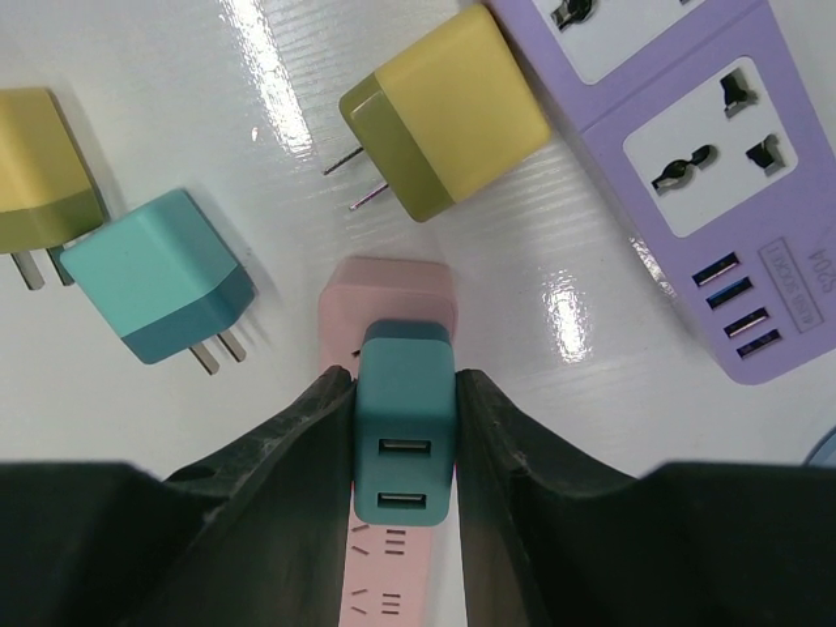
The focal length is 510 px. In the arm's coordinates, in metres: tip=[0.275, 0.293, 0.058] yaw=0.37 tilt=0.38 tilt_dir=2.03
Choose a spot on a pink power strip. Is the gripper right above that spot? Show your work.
Pink power strip: pixel (367, 290)
Going straight down, the gripper lands at: (412, 304)
Gap right in the image ≈ -0.012 m
Gap up in the image ≈ 0.020 m
Image right, in the arm's axes = (cos(yaw), sin(yaw)) = (cos(0.37), sin(0.37)) = (0.932, 0.362)
Image up, in the arm's axes = (-sin(yaw), cos(yaw)) = (-0.362, 0.932)
Move = gap right × image right + gap up × image up = -0.012 × (0.932, 0.362) + 0.020 × (-0.362, 0.932) = (-0.018, 0.014) m
Goal = tip + move = (0.275, 0.293) + (-0.018, 0.014) = (0.257, 0.307) m
Distance to move = √((-0.018)² + 0.014²) = 0.023 m
Lined up (within 0.02 m)? 0.023 ≥ 0.02, so no
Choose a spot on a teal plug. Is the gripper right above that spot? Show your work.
Teal plug: pixel (405, 410)
Going straight down, the gripper lands at: (412, 304)
Gap right in the image ≈ 0.002 m
Gap up in the image ≈ 0.013 m (measured in the arm's xy plane; from this camera angle, the point appears below the landing spot)
Image right, in the arm's axes = (cos(yaw), sin(yaw)) = (cos(0.37), sin(0.37)) = (0.932, 0.362)
Image up, in the arm's axes = (-sin(yaw), cos(yaw)) = (-0.362, 0.932)
Move = gap right × image right + gap up × image up = 0.002 × (0.932, 0.362) + 0.013 × (-0.362, 0.932) = (-0.003, 0.013) m
Goal = tip + move = (0.275, 0.293) + (-0.003, 0.013) = (0.272, 0.306) m
Distance to move = √((-0.003)² + 0.013²) = 0.013 m
Lined up (within 0.02 m)? 0.013 < 0.02, so yes
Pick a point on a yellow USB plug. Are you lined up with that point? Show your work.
Yellow USB plug: pixel (446, 116)
Going straight down, the gripper lands at: (412, 304)
Gap right in the image ≈ 0.011 m
Gap up in the image ≈ 0.069 m
Image right, in the arm's axes = (cos(yaw), sin(yaw)) = (cos(0.37), sin(0.37)) = (0.932, 0.362)
Image up, in the arm's axes = (-sin(yaw), cos(yaw)) = (-0.362, 0.932)
Move = gap right × image right + gap up × image up = 0.011 × (0.932, 0.362) + 0.069 × (-0.362, 0.932) = (-0.015, 0.068) m
Goal = tip + move = (0.275, 0.293) + (-0.015, 0.068) = (0.260, 0.361) m
Distance to move = √((-0.015)² + 0.068²) = 0.070 m
Lined up (within 0.02 m)? 0.070 ≥ 0.02, so no
